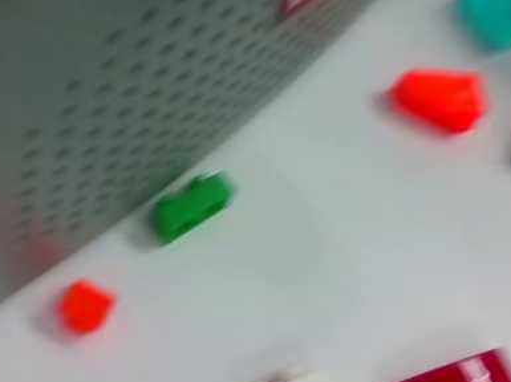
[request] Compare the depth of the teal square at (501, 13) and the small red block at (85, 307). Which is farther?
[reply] teal square
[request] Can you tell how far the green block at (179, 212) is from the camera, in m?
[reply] 0.294
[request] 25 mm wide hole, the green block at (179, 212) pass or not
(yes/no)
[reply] Yes.
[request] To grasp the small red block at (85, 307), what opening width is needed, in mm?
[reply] 16
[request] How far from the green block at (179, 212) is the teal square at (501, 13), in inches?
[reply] 7.5
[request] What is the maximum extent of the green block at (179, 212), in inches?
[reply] 1.3
